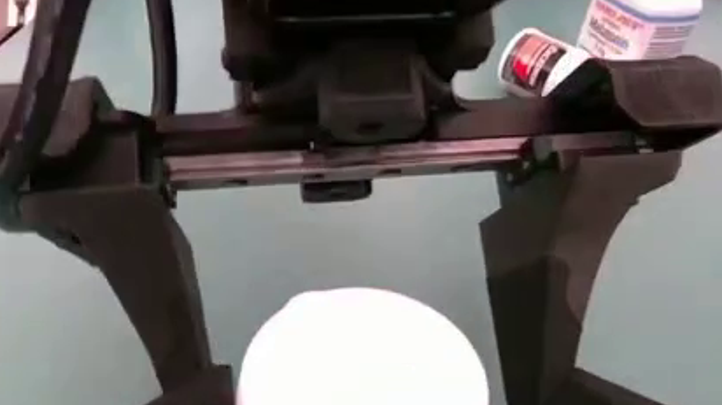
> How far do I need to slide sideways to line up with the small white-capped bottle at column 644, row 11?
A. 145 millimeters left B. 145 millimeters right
B
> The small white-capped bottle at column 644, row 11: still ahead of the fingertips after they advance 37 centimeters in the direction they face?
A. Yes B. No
B
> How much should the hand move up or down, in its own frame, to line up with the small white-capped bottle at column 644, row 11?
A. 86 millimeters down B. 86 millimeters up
B
